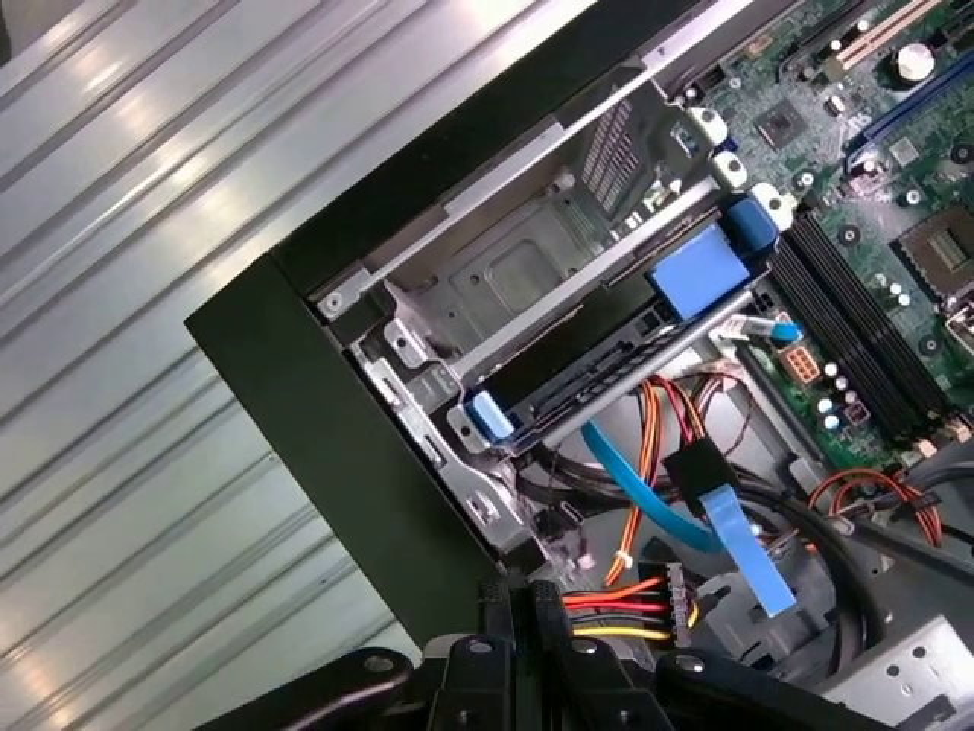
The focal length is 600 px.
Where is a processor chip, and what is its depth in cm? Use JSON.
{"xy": [783, 125], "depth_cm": 32.8}
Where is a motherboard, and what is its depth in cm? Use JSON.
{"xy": [846, 99], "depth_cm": 32.8}
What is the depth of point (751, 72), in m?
0.330
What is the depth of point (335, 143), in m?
0.362
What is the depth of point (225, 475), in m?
0.368
